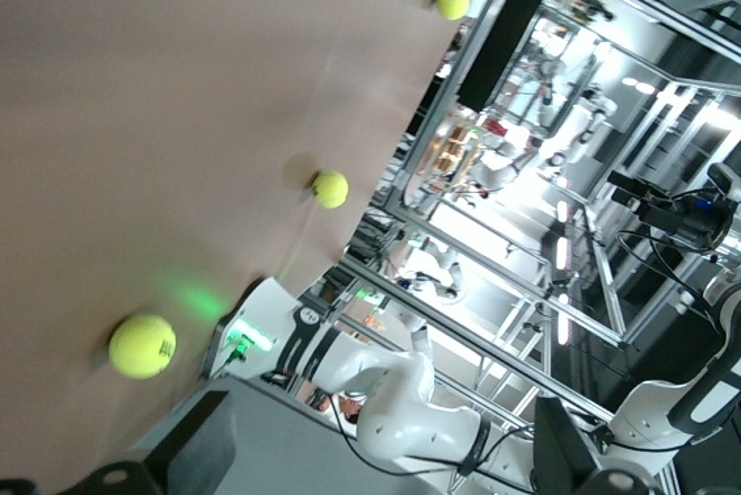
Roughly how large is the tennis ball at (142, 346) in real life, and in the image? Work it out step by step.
True size ≈ 7.0 cm
Opposite edges: (142, 315), (142, 378)
Apparent size = 378 - 315 = 63 px
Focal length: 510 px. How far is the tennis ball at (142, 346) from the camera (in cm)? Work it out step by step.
Depth = focal length × true size / apparent size = 510 × 7.0 / 63 = 56.7 cm
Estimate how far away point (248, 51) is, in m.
0.506
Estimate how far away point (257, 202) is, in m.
0.747
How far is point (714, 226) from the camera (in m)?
0.626
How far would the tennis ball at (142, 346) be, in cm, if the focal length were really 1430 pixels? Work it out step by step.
Depth = focal length × true size / apparent size = 1430 × 7.0 / 63 = 158.9 cm
